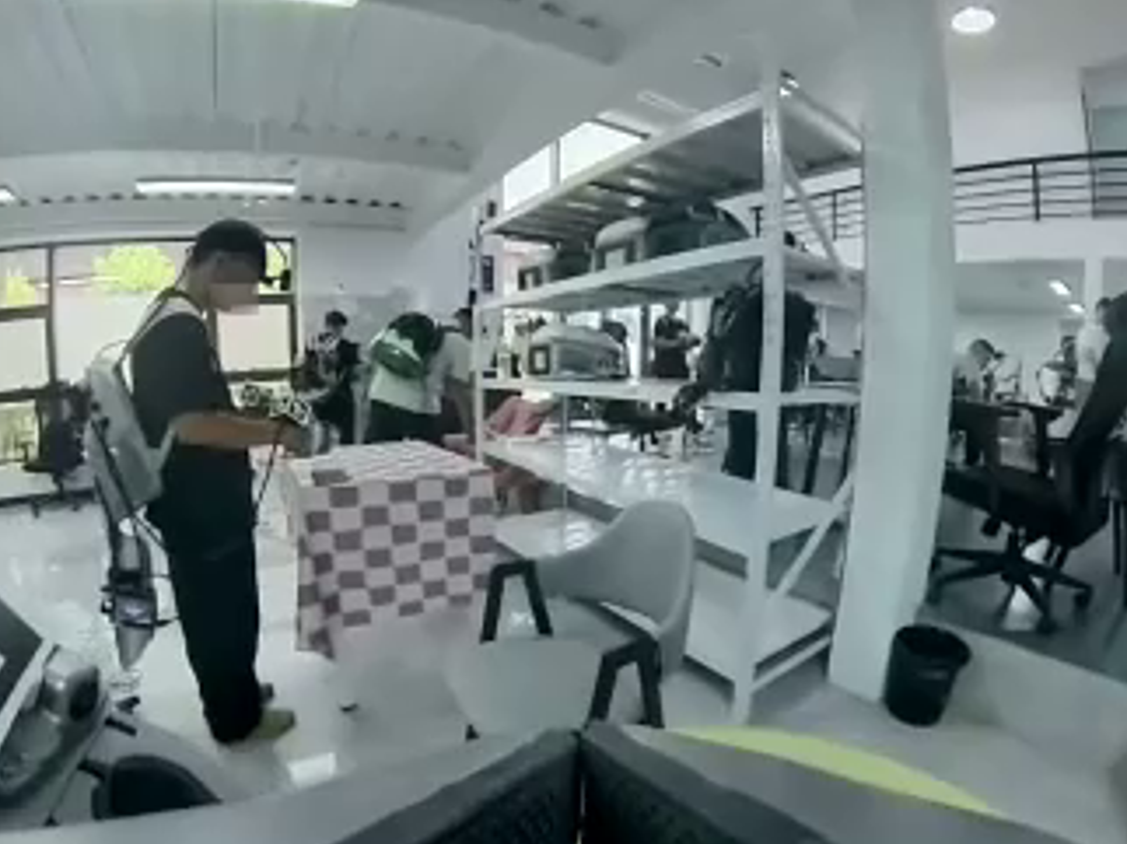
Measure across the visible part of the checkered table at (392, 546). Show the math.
Physical size ≈ 63.8 cm
Edges: (295, 555), (494, 537)
Apparent size = √((494 - 295)² + (555 - 537)²) = 200 px
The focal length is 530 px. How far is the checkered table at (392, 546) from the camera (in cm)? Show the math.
Depth = focal length × physical size / apparent size = 530 × 63.8 / 200 = 169.1 cm
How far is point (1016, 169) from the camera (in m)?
4.701
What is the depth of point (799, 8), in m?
1.723
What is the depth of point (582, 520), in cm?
319.8
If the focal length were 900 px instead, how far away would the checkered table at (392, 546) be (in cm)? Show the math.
Depth = focal length × physical size / apparent size = 900 × 63.8 / 200 = 287.1 cm
